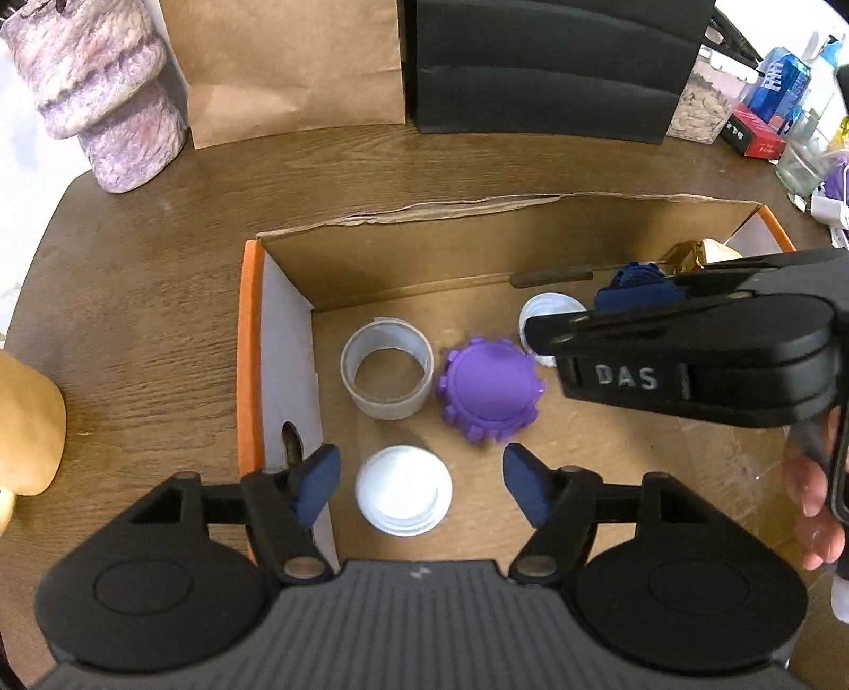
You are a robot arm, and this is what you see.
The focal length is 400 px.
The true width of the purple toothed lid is 5.3 centimeters.
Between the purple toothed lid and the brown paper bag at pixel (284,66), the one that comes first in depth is the purple toothed lid.
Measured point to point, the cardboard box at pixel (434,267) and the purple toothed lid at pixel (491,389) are 7.4 centimeters apart.
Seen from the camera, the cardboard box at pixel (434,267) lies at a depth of 21.4 centimeters.
